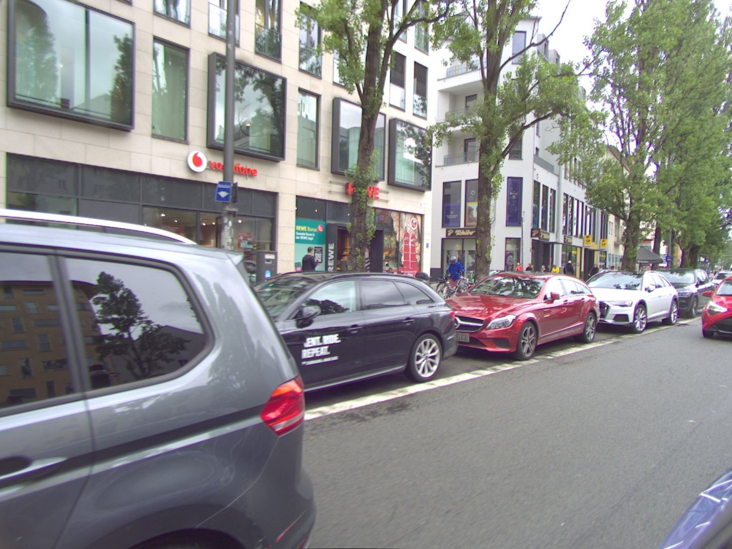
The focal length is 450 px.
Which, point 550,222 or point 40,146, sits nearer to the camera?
point 40,146

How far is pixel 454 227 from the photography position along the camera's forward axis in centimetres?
3566

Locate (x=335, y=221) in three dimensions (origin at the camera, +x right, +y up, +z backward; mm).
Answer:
(-1393, 2270, -20213)

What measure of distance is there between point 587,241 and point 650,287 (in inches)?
1455

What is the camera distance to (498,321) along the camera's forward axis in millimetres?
7594

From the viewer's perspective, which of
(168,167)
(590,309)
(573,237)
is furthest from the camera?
(573,237)

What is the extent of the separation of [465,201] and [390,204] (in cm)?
1419

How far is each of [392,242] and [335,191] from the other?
460cm

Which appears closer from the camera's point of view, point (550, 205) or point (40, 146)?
point (40, 146)

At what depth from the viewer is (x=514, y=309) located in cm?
771

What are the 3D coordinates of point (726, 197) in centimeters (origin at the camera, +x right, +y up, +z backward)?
(2820, 584, -3657)

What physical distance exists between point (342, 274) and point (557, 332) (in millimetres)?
4995

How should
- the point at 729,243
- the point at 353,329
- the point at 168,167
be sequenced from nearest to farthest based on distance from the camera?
the point at 353,329, the point at 168,167, the point at 729,243

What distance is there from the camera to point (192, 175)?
15.4 metres

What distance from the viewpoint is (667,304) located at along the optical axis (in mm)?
12736

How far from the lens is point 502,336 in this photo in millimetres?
7370

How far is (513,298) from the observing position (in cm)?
805

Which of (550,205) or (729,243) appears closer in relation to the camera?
(550,205)

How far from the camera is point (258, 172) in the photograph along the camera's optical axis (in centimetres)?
1722

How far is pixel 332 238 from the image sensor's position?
19.9 m

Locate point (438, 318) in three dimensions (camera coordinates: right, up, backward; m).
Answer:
(0.97, -0.57, -6.16)

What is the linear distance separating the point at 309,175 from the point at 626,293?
1245cm

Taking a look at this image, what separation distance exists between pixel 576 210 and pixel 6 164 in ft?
140
